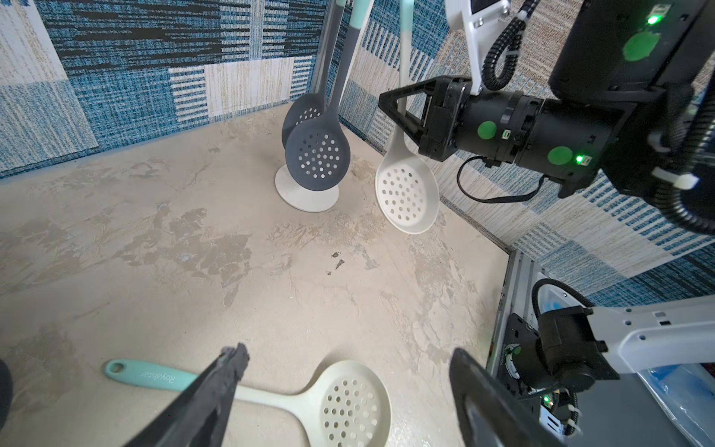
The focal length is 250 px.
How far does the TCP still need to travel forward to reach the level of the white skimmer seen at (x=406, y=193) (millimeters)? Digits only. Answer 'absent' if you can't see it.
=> 235
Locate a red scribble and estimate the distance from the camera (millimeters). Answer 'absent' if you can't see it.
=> absent
